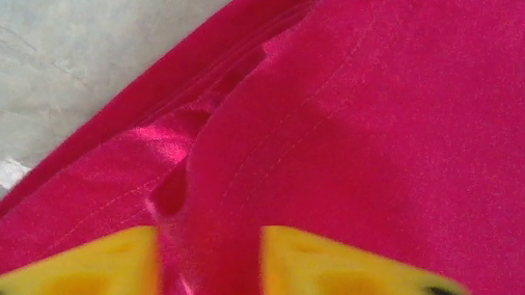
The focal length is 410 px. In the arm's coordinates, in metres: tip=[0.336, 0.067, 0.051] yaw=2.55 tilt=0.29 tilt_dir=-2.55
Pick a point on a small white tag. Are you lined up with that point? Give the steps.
Small white tag: pixel (8, 173)
Going straight down, the gripper lands at: (198, 190)
Gap right in the picture ≈ -0.056 m
Gap up in the picture ≈ 0.007 m
Picture right, in the arm's axes = (cos(yaw), sin(yaw)) = (cos(2.55), sin(2.55)) = (-0.830, 0.558)
Picture up, in the arm's axes = (-sin(yaw), cos(yaw)) = (-0.558, -0.830)
Move = gap right * picture right + gap up * picture up = -0.056 * (-0.830, 0.558) + 0.007 * (-0.558, -0.830) = (0.043, -0.037) m
Target = tip + move = (0.336, 0.067) + (0.043, -0.037) = (0.379, 0.030) m
Length of the move = sqrt(0.043^2 + (-0.037)^2) = 0.057 m
Lined up (within 0.02 m)? 0.057 >= 0.02, so no
